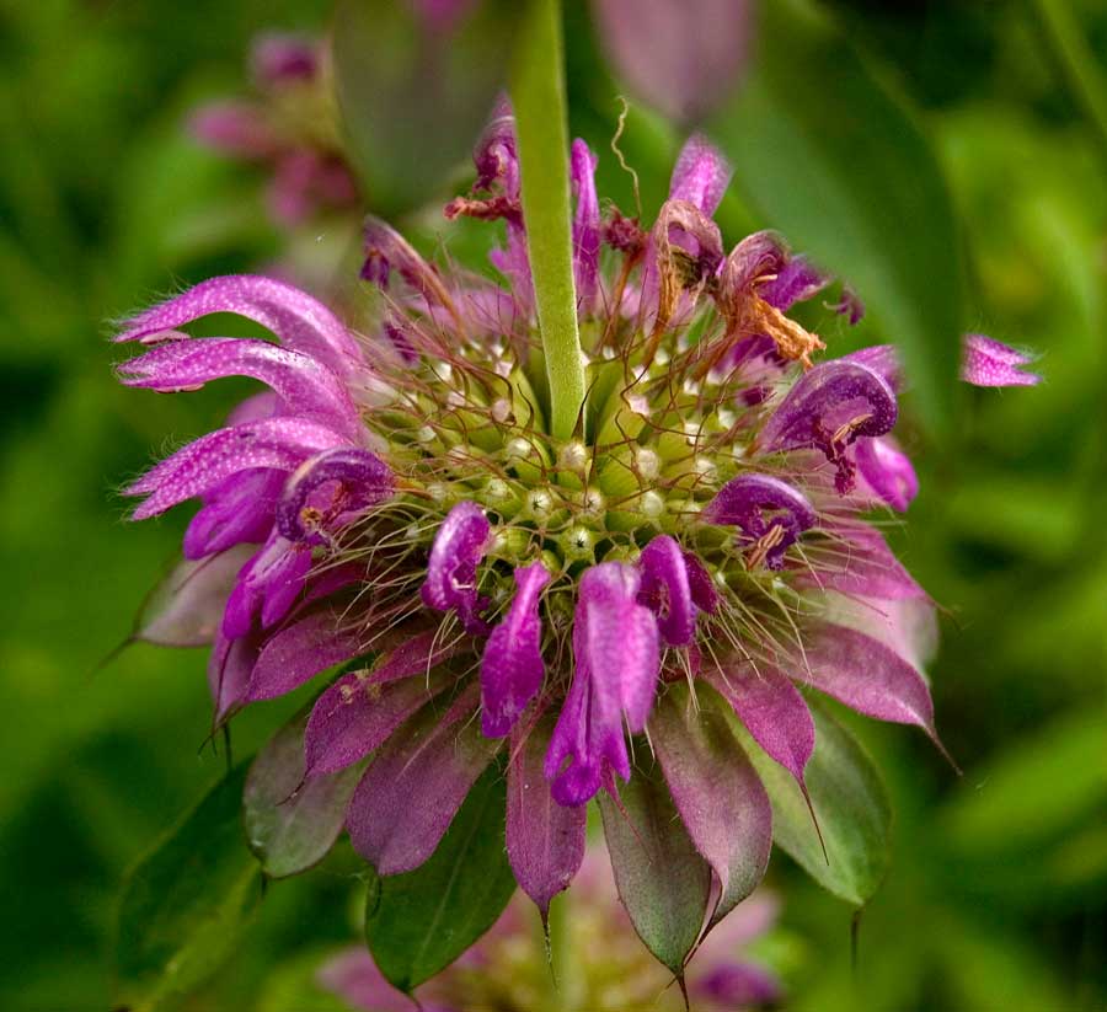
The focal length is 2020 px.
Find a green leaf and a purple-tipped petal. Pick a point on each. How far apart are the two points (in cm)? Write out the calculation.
Green leaf: at (444, 893), depth ≈ 10.1 cm
Purple-tipped petal: at (263, 311), depth ≈ 9.9 cm
Gap in the image plane ≈ 3.0 cm
Depth gap = 10.1 - 9.9 = 0.2 cm
Distance = √(gap in the image plane² + depth gap²) = √(3.0² + 0.2²) = 3.0 cm
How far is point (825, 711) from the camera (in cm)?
10.5
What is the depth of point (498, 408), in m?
0.103
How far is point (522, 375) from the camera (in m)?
0.106
